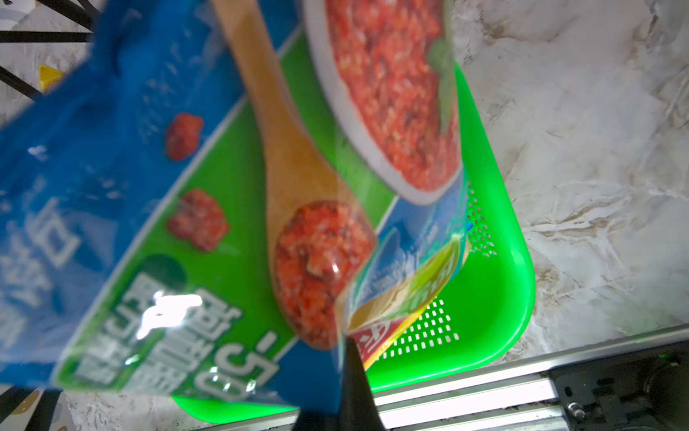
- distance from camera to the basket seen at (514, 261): 18 cm
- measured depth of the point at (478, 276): 22 cm
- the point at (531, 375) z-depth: 27 cm
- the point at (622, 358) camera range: 25 cm
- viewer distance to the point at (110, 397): 42 cm
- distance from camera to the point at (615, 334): 25 cm
